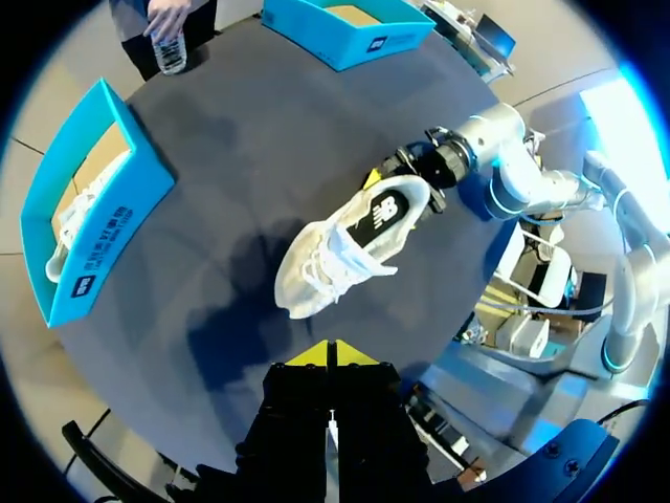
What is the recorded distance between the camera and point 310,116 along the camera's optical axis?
1.180 feet

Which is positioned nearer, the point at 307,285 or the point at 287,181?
the point at 307,285

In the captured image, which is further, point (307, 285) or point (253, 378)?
point (253, 378)

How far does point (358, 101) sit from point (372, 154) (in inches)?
5.29

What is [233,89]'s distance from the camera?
0.317 m

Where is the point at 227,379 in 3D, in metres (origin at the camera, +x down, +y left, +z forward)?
(0.227, 0.195, 0.329)

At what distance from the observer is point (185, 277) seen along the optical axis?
1.020ft

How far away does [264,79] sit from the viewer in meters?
0.332

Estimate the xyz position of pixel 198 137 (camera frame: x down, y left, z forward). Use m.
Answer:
(-0.216, 0.247, 0.306)

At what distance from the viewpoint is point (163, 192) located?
284 millimetres

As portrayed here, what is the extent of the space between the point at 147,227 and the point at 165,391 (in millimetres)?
327

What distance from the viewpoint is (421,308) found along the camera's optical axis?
0.426 meters

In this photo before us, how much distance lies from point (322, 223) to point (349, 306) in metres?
0.153

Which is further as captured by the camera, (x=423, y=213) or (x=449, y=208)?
(x=449, y=208)

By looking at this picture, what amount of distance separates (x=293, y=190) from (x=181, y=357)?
0.369 meters

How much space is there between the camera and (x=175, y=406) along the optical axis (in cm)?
29.4

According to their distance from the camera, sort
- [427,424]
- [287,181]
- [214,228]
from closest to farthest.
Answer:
[214,228] → [287,181] → [427,424]

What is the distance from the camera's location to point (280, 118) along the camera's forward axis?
0.345 metres

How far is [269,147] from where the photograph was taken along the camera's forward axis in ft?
1.125

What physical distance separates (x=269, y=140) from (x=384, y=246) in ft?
0.879

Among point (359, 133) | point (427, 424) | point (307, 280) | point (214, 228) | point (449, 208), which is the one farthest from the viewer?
point (427, 424)

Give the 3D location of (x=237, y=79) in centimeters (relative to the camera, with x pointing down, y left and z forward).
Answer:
(-36.8, 20.0, 31.7)

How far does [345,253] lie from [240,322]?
0.705ft
